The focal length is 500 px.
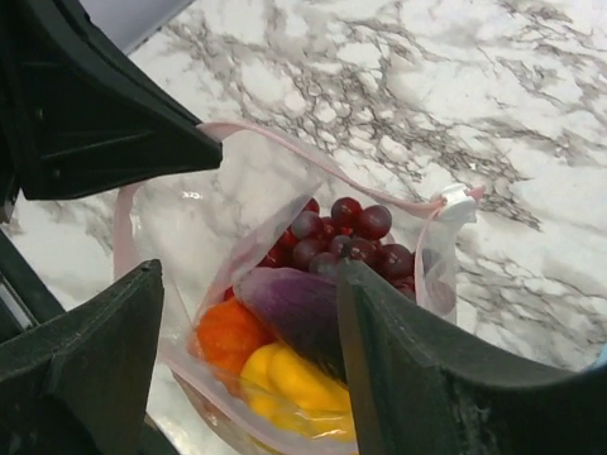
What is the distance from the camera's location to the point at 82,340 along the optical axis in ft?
0.280

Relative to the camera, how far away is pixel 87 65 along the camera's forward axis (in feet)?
0.571

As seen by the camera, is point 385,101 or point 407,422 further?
point 385,101

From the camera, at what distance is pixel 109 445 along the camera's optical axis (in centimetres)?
9.7

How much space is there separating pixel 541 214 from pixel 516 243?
4.1cm

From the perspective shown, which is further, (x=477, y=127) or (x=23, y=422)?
(x=477, y=127)

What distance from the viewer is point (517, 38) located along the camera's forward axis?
588 millimetres

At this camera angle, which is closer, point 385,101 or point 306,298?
point 306,298

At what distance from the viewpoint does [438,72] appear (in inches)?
22.91

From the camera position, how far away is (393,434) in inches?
3.44

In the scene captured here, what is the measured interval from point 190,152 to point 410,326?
0.157 m

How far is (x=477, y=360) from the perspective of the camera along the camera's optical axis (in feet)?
0.249

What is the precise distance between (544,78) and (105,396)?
58.9 cm

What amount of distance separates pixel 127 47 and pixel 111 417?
71.3 centimetres

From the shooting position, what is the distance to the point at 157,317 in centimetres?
13.6

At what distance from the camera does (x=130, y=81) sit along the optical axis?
200 millimetres

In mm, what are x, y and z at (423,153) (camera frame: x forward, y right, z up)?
(538, 128, 80)

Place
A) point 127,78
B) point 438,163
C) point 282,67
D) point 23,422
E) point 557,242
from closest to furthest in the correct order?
point 23,422 → point 127,78 → point 557,242 → point 438,163 → point 282,67

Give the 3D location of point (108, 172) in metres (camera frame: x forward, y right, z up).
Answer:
(0.215, -0.087, 0.025)

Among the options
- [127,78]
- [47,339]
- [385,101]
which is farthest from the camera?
[385,101]

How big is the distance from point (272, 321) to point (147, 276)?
14.2 centimetres

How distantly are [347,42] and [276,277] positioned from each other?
443 millimetres

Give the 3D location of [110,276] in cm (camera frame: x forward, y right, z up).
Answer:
(52.7, -20.9, -5.3)
